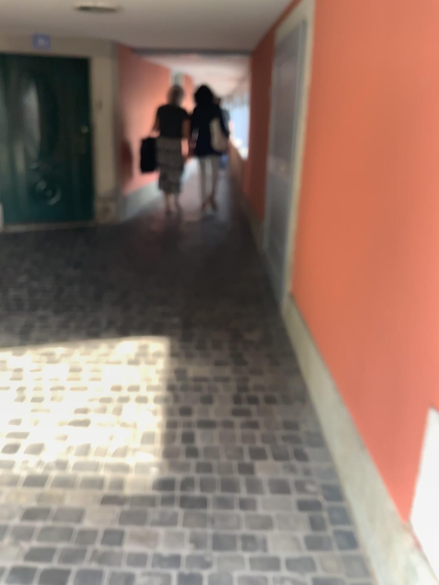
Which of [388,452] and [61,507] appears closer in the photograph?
[388,452]

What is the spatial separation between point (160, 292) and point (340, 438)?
2120 millimetres

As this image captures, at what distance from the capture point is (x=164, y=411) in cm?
244

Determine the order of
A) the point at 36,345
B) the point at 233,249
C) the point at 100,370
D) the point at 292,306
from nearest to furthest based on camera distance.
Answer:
the point at 100,370
the point at 36,345
the point at 292,306
the point at 233,249

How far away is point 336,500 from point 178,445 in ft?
2.29

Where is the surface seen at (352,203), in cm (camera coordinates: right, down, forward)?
(56, -35, 209)

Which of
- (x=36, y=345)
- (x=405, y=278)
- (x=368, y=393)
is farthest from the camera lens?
(x=36, y=345)

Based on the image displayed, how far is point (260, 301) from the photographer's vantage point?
380 cm

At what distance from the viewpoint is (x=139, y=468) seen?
6.74ft

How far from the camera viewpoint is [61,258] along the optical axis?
462cm

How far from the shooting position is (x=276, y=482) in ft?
6.59

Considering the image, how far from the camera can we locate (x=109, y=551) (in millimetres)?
1680

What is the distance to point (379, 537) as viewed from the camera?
62.3 inches

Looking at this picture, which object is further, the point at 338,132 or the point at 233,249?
the point at 233,249

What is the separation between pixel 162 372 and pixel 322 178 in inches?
53.7

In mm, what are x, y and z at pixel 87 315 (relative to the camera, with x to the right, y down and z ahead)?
(-913, 203, 3459)

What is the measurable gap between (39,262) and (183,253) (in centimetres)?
132

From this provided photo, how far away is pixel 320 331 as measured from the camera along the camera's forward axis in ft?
8.54

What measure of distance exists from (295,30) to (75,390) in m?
2.76

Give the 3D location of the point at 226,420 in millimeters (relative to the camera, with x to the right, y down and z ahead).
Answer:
(37, 644, 2387)

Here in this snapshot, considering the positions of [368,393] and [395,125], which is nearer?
[395,125]

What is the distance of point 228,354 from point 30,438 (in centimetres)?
123

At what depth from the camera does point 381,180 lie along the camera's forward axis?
1.73m
